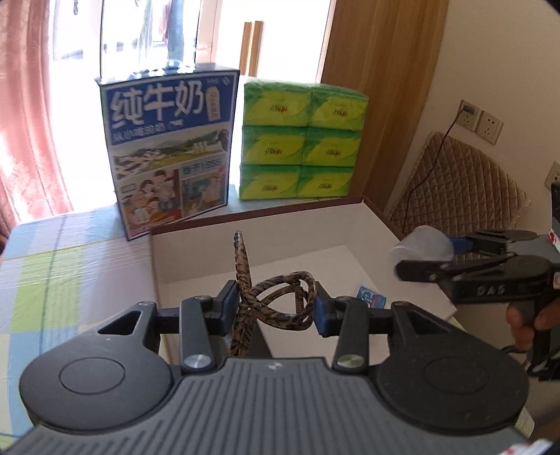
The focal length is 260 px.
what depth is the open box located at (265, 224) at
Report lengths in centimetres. I'd estimate 37.0 centimetres.
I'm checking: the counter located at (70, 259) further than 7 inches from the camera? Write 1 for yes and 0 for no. 1
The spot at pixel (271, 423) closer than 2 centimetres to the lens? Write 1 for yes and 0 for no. 0
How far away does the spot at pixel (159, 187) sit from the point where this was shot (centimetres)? Looks like 40.3 centimetres.
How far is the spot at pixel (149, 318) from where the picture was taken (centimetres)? Maybe 8.1 centimetres.
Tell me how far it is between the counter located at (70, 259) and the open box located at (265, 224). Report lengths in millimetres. ~358 millimetres
